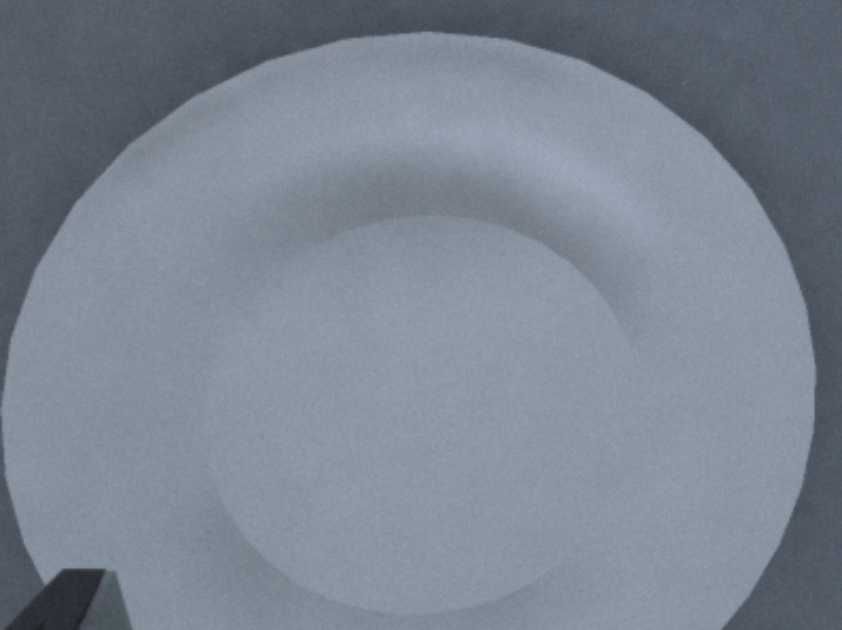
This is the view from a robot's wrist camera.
[request] Do you know how far the fingertips are from the plate at x=413, y=402? Use a full sentence.
[reply] The separation between the fingertips and the plate at x=413, y=402 measures 12.9 cm.
[request] Tell me how much farther the gripper must advance to line up with the point at x=193, y=485. Use a full sentence.
[reply] The along-axis distance from the fingertips to the point at x=193, y=485 works out to 10.0 cm.
[request] The point at x=125, y=70, the point at x=665, y=161: which is nearer to the fingertips? Use a full sentence.
[reply] If you compare the point at x=125, y=70 and the point at x=665, y=161, the one nearest the gripper jaws is the point at x=665, y=161.
[request] The point at x=193, y=485 sits on which side of the fingers, left or right? Use a full sentence.
[reply] Horizontally, the point at x=193, y=485 is offset from the gripper to the left.
